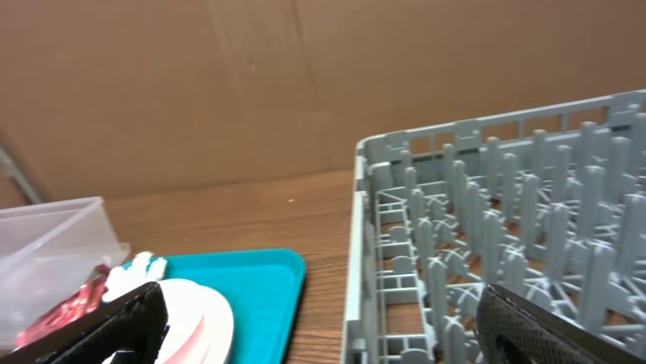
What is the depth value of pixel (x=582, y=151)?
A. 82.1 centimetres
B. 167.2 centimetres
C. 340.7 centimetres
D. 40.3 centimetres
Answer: D
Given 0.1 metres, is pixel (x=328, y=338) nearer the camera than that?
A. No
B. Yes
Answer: A
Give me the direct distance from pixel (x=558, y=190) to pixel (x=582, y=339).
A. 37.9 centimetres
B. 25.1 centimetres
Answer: A
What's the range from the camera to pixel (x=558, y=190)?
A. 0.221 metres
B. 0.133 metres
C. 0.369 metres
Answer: C
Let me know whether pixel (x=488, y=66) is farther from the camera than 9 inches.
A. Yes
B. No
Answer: A
